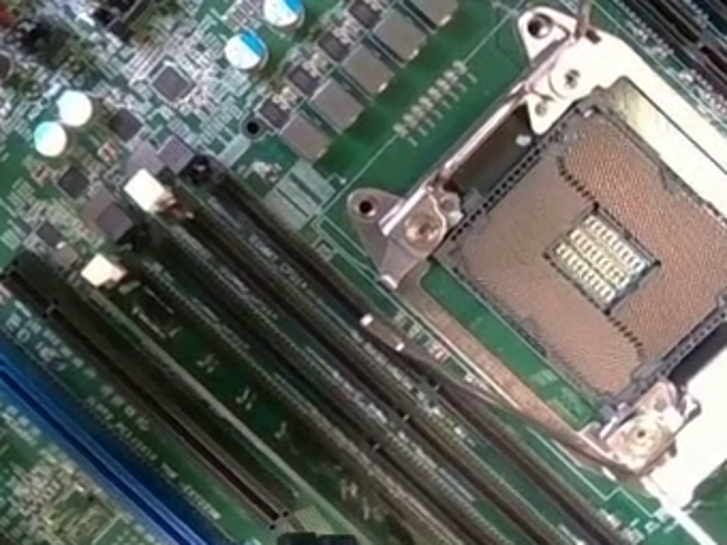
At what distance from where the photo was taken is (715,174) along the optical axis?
20.3cm

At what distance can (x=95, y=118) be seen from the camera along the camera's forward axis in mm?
190

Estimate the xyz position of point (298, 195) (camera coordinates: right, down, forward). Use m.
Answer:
(-0.016, -0.018, 0.200)

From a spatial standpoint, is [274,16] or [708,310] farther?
[708,310]

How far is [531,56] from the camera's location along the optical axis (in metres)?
0.196

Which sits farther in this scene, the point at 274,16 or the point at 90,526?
the point at 90,526

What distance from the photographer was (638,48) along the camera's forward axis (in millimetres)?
198

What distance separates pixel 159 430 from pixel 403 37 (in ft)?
0.364

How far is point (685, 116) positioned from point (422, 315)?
0.074m

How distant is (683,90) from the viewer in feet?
0.658

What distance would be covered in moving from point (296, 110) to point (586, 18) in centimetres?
6.6

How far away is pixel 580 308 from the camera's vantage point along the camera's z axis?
205 mm

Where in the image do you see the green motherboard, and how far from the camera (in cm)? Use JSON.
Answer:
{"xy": [276, 101], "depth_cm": 19.6}

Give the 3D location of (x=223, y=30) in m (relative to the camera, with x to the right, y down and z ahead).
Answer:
(-0.033, -0.057, 0.193)

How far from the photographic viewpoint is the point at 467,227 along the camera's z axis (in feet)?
0.654

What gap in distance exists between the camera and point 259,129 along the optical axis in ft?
0.647

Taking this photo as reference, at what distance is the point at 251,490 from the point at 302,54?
0.340 feet
